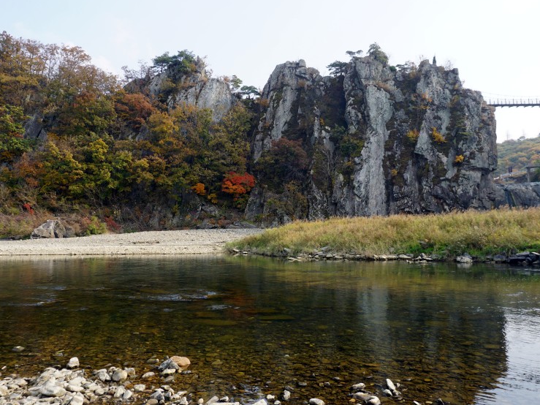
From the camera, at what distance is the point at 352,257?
2052 centimetres

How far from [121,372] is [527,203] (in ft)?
176

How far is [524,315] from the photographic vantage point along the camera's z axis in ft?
26.1

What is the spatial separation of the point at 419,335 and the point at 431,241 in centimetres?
1463

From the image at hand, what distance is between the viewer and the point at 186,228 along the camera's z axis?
144 feet

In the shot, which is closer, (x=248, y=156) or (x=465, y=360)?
(x=465, y=360)

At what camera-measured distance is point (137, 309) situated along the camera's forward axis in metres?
9.04

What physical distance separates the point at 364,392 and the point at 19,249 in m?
28.8

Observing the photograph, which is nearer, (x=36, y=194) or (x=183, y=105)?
(x=36, y=194)

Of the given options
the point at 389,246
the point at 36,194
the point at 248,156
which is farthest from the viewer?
the point at 248,156

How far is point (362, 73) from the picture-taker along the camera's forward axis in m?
51.7

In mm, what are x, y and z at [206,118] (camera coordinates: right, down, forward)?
(-8383, -11064, 49699)

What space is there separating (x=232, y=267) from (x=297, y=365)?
12693 mm

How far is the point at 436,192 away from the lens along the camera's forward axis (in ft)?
148

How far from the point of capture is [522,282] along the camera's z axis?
12089mm

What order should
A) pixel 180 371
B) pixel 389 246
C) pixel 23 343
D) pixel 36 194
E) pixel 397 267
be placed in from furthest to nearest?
pixel 36 194 → pixel 389 246 → pixel 397 267 → pixel 23 343 → pixel 180 371

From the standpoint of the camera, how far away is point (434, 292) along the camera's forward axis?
10.6 m

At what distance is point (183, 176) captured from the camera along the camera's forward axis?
46.6 metres

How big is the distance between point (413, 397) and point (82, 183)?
147ft

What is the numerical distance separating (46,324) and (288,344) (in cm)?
502

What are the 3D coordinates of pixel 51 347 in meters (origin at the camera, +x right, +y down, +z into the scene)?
(-3.61, 2.40, 6.30)

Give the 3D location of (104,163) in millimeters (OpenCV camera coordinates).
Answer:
(-19080, -4540, 43647)

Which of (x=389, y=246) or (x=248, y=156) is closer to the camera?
(x=389, y=246)
